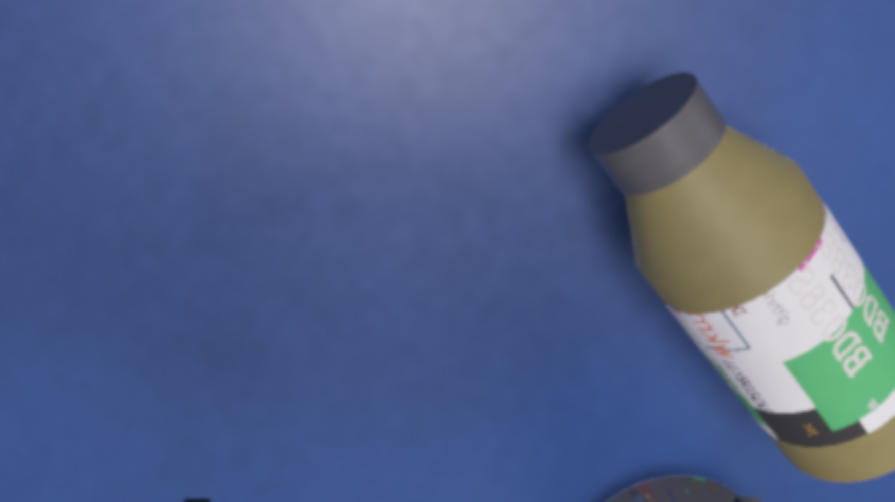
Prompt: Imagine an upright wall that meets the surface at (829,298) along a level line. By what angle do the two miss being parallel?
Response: 73°

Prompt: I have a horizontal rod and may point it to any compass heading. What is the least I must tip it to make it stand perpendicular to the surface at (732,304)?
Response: 59°

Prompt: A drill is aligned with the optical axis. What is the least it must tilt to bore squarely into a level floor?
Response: 22°

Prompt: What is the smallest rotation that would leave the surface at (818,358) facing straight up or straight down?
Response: 9°

